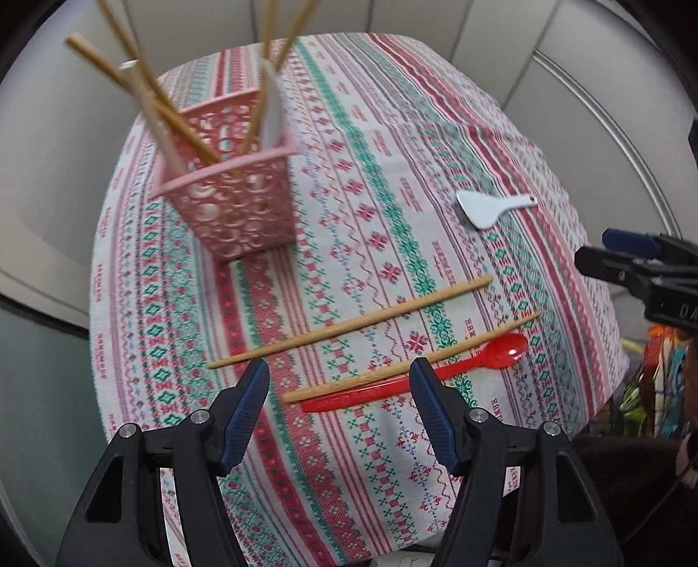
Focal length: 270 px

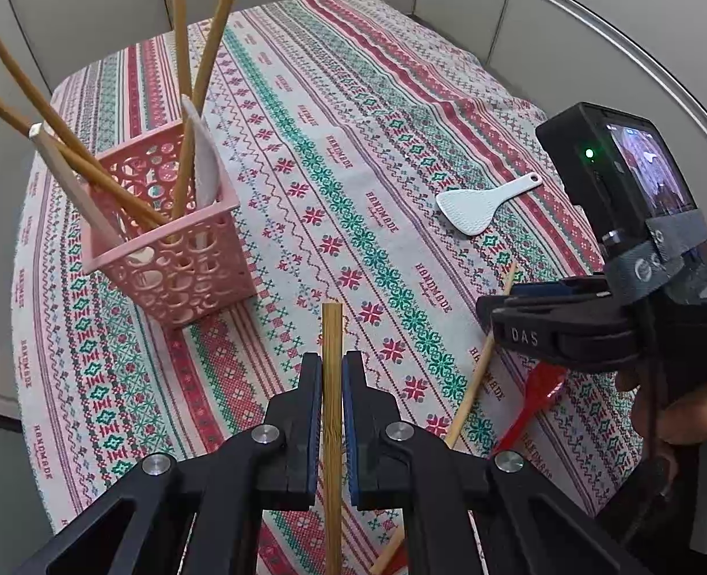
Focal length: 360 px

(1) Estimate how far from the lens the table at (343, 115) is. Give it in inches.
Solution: The distance between the lens and the table at (343, 115) is 12.8 in.
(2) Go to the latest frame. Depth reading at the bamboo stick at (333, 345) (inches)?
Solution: The bamboo stick at (333, 345) lies at roughly 4.6 in from the camera.
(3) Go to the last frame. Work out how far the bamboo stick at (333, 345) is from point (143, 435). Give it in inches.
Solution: distance from the bamboo stick at (333, 345) to point (143, 435) is roughly 6.3 in
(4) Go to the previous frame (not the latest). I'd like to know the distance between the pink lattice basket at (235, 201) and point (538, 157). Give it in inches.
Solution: The straight-line distance between the pink lattice basket at (235, 201) and point (538, 157) is 15.8 in.
